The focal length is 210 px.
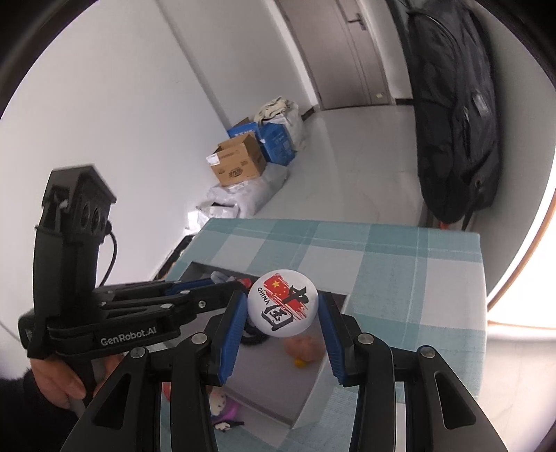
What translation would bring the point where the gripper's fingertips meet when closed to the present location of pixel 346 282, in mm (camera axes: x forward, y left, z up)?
(85, -65, -5)

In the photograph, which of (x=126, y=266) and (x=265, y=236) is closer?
(x=265, y=236)

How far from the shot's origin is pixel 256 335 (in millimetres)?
194

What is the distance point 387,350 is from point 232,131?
4.712 ft

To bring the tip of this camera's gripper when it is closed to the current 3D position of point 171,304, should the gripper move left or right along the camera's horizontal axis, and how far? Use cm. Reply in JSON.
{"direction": "left", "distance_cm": 6.8}

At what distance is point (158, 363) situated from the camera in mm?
63

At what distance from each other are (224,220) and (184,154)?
0.898 metres

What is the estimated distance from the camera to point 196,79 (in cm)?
94.2

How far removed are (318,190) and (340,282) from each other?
36.49 inches

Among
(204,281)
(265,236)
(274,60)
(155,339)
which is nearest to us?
(155,339)

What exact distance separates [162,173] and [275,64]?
4.979 ft

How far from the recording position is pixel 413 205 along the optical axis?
2.557ft

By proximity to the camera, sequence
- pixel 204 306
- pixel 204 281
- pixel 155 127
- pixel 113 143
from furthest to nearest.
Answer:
pixel 155 127
pixel 113 143
pixel 204 281
pixel 204 306

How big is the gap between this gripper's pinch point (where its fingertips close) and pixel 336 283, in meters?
0.104

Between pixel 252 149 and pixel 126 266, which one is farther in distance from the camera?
pixel 252 149

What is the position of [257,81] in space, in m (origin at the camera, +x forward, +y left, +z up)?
(1.380, 0.213, 1.309)

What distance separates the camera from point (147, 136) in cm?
82.4

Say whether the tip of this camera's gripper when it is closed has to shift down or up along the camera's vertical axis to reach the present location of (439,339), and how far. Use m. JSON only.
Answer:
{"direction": "down", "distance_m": 0.046}

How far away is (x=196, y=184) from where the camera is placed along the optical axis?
113.2 cm

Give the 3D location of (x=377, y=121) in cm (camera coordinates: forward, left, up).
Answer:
(147.7, -79.3, 101.1)

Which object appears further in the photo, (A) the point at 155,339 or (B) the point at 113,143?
(B) the point at 113,143

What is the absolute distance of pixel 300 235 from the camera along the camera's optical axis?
28.7cm

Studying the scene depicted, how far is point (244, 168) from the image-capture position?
109.7 cm

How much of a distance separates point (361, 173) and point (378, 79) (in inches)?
58.30

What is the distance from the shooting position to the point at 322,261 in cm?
24.4

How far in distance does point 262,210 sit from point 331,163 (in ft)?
1.699

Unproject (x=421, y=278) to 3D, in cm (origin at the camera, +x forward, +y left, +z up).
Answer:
(17.8, -13.7, -3.6)
